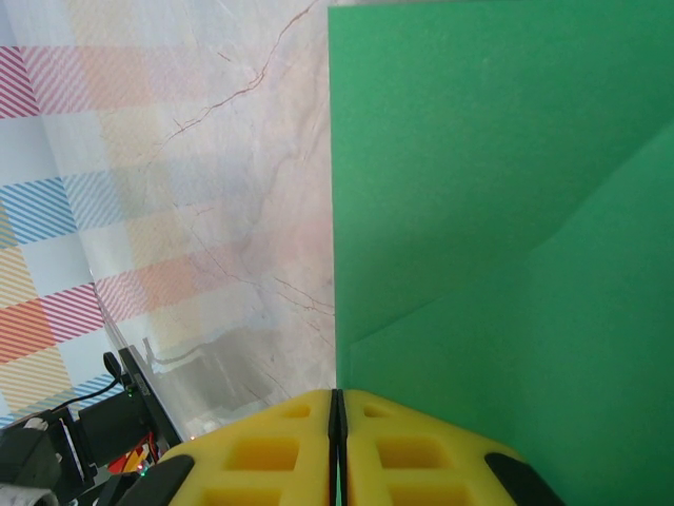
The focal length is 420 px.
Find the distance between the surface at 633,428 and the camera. It's 49 mm away.
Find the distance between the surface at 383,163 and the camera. It's 66 mm away.
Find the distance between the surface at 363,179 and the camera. It's 71 mm away.
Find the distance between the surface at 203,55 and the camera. It's 109 mm away.
